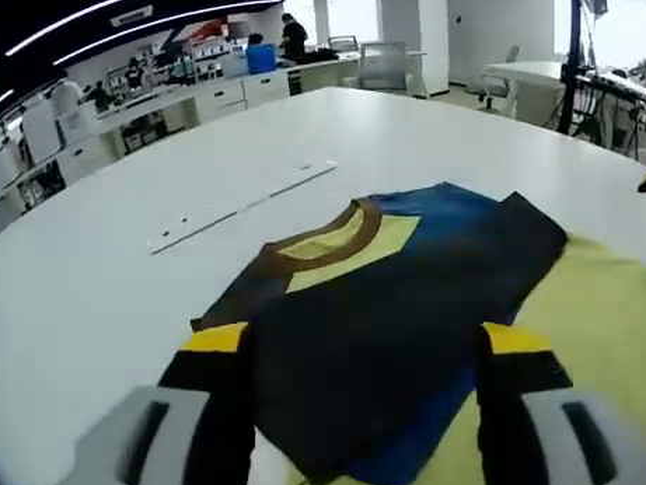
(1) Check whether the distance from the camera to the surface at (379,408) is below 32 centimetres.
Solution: yes
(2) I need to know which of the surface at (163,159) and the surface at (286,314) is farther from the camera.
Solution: The surface at (163,159), it's more distant.
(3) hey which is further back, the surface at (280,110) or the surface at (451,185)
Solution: The more distant is the surface at (280,110).
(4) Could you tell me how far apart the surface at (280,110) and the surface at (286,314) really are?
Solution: About 72.7 centimetres, straight-line.
